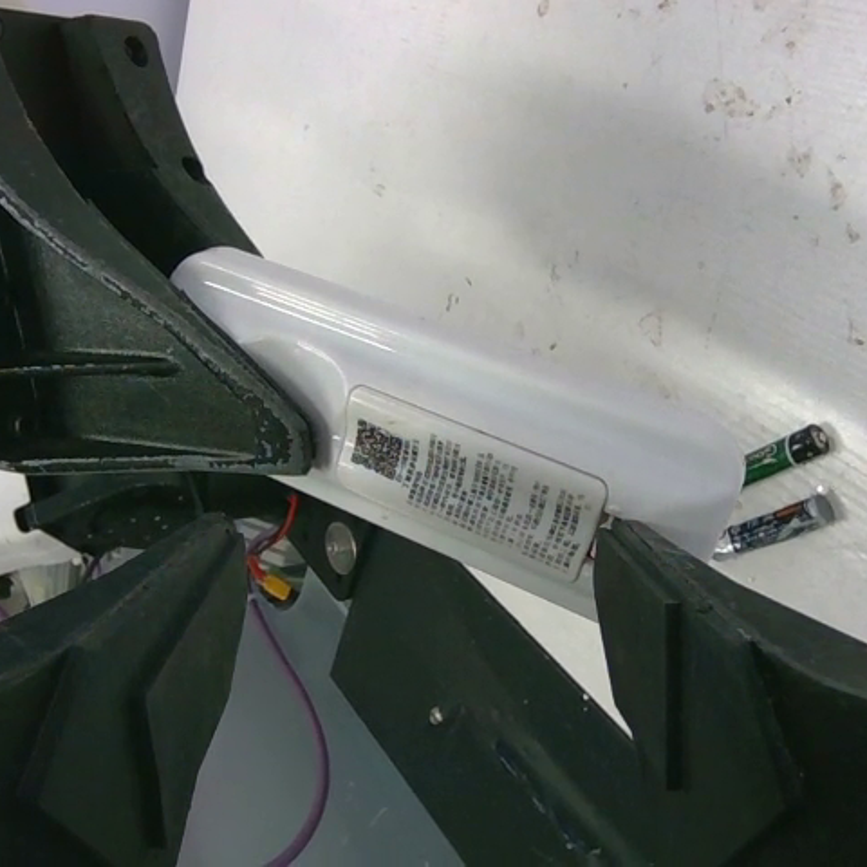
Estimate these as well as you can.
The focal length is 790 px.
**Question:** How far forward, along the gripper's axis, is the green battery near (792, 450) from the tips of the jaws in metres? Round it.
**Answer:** 0.07

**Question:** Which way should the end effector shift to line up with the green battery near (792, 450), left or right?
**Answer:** right

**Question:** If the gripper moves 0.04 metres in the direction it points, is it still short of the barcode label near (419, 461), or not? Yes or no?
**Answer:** No.

